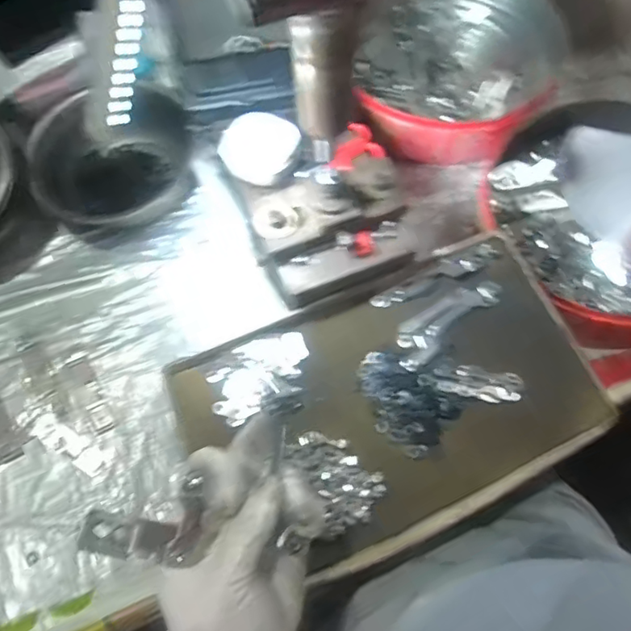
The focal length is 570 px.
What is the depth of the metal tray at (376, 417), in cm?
43.9
